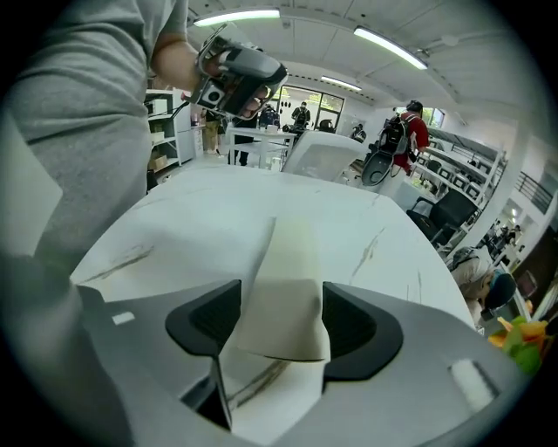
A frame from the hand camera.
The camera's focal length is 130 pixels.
Need to know the nearer one: the spot at (270, 155) or the point located at (283, 263).
Answer: The point located at (283, 263)
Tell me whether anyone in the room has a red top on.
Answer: Yes, someone does.
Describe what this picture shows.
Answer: A fisheye view from a gripper shows a pale object between its black fingers over a white marble-patterned table, with a person in grey holding a device on the left and a busy workspace with shelves, chairs and people behind.
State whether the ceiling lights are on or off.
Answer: The ceiling lights are on.
